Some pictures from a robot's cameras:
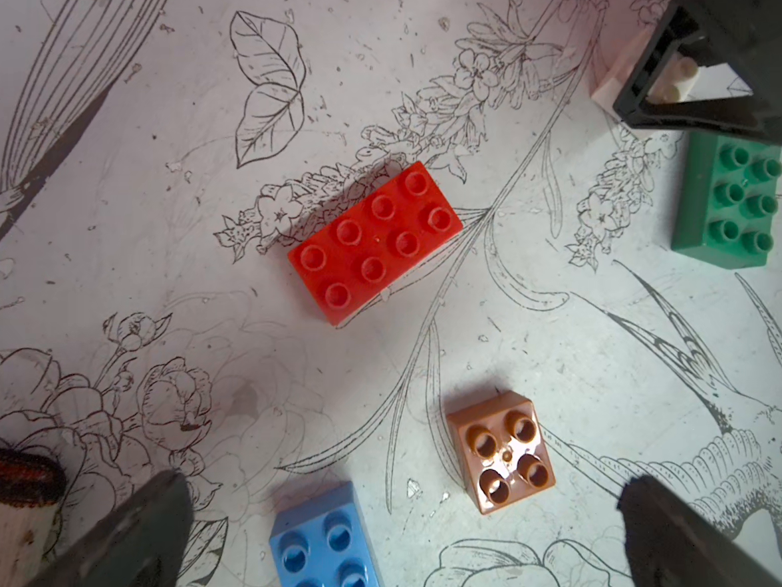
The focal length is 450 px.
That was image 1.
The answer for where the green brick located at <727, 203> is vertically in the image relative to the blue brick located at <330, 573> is up.
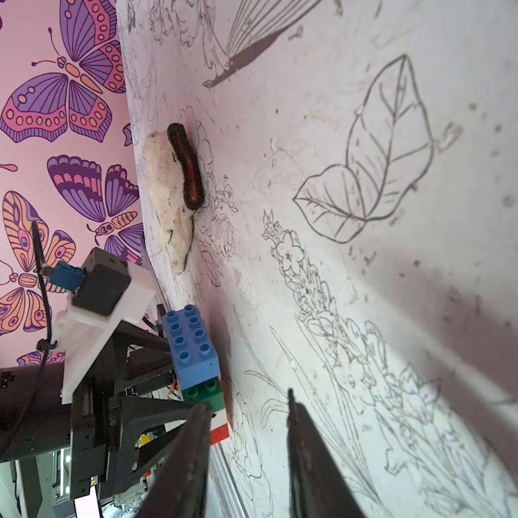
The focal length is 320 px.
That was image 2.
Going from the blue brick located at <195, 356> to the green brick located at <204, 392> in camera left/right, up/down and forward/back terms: 1 cm to the right, 3 cm down and 2 cm forward.
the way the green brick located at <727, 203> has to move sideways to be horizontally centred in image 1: left.
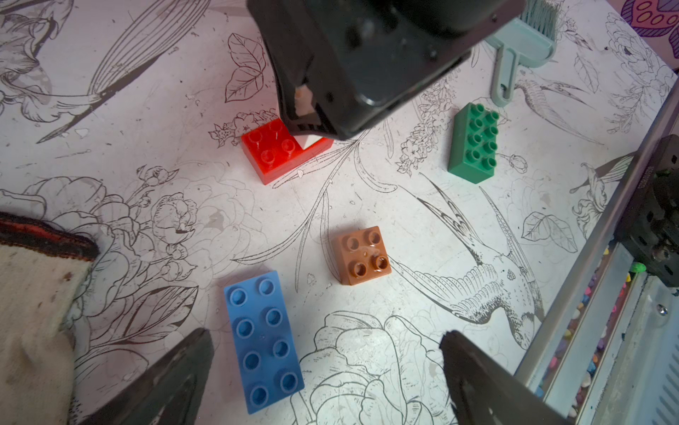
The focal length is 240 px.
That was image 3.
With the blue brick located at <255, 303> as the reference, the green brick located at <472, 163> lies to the right in the picture.
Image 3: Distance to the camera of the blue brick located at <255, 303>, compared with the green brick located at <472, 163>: closer.
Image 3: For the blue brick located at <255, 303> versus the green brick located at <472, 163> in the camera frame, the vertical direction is down.
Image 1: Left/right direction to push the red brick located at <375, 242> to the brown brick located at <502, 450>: right.
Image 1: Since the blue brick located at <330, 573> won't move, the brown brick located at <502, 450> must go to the left in the image to meet it.
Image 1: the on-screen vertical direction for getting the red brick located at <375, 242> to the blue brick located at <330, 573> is down
